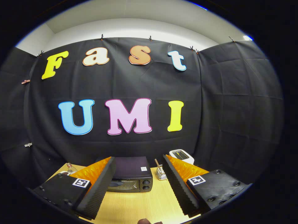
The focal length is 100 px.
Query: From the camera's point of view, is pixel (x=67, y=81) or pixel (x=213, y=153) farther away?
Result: pixel (x=213, y=153)
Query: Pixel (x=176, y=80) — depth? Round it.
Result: 32 inches
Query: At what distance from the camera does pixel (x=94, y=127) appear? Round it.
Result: 25 inches
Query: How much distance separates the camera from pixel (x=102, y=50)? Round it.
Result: 24 inches
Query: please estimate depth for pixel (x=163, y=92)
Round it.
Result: 30 inches
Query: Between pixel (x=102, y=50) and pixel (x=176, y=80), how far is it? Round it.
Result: 28 inches
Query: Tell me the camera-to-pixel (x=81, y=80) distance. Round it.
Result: 23 inches
